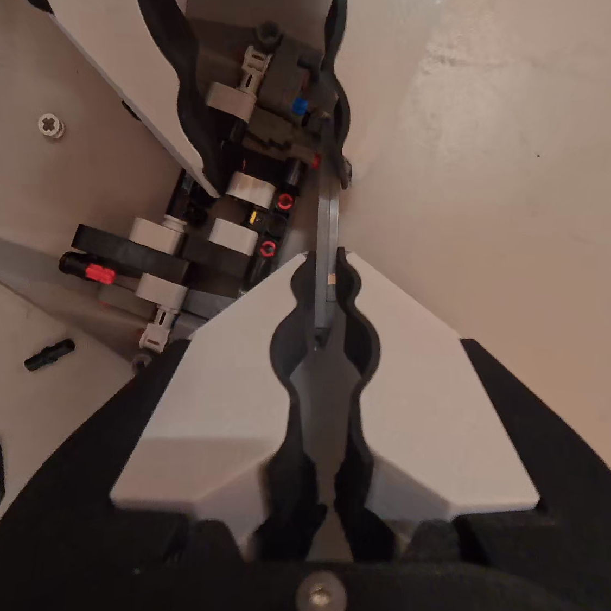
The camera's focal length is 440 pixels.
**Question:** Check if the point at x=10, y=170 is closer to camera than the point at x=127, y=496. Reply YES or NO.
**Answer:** NO.

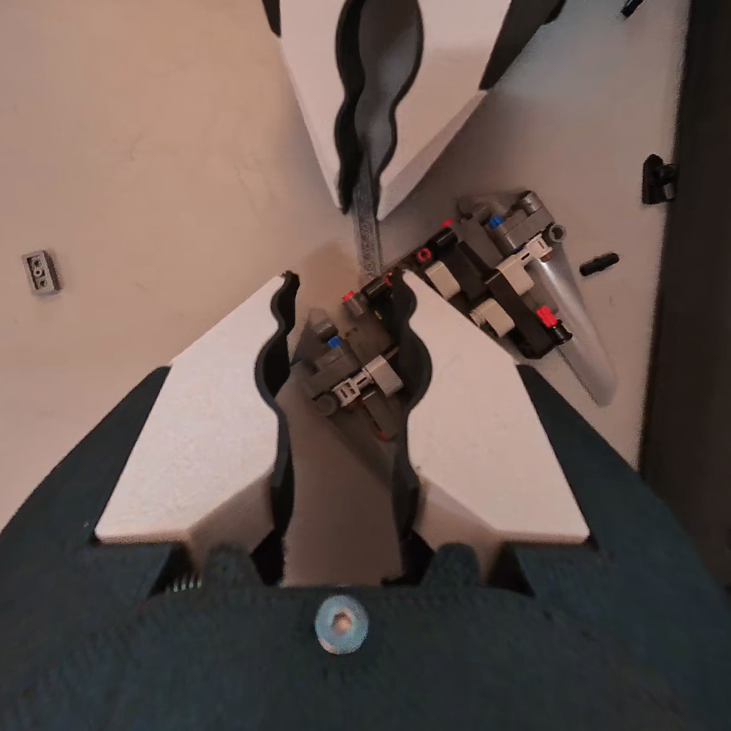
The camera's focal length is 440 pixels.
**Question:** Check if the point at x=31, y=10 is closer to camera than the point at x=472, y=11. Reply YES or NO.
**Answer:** NO.

